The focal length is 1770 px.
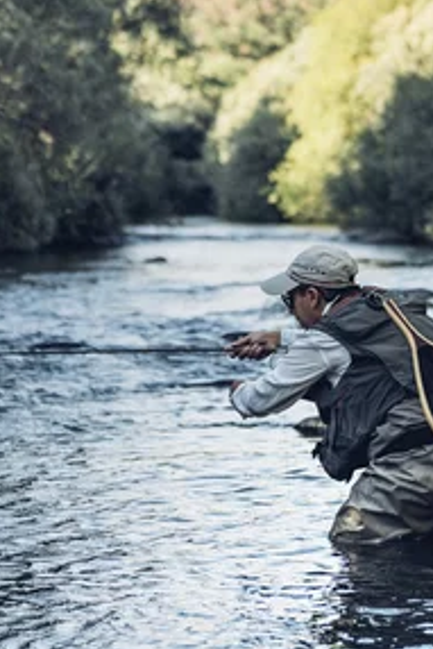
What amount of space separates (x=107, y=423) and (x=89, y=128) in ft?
80.7

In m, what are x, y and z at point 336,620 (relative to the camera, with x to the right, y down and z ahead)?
(0.66, 1.62, 9.86)

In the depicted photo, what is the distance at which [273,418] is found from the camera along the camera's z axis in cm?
1893

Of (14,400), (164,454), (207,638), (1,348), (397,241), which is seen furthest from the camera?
(397,241)

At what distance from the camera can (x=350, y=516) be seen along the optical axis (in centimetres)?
1139

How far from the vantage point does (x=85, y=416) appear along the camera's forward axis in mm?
19063

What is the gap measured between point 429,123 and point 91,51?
68.5 feet

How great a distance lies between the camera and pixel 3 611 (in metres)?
10.3

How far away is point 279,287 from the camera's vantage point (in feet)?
36.0

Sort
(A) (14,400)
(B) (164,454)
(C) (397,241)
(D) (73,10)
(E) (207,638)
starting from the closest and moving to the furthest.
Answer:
1. (E) (207,638)
2. (B) (164,454)
3. (A) (14,400)
4. (D) (73,10)
5. (C) (397,241)

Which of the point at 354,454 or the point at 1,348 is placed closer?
the point at 354,454

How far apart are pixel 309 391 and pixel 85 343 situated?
15.8 meters

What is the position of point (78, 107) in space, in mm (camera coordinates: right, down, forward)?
(-3147, -4914, 40194)

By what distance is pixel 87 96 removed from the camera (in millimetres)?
46645

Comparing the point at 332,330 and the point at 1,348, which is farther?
the point at 1,348

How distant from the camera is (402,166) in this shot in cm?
7022

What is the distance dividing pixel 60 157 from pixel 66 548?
88.1 ft

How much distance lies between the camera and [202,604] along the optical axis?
1041 centimetres

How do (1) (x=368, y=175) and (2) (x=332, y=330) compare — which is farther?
(1) (x=368, y=175)

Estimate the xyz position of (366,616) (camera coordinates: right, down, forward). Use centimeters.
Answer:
(83, 160, 992)

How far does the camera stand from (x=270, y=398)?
1079 cm

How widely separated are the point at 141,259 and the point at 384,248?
11962 mm

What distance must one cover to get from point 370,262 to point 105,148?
12417 millimetres
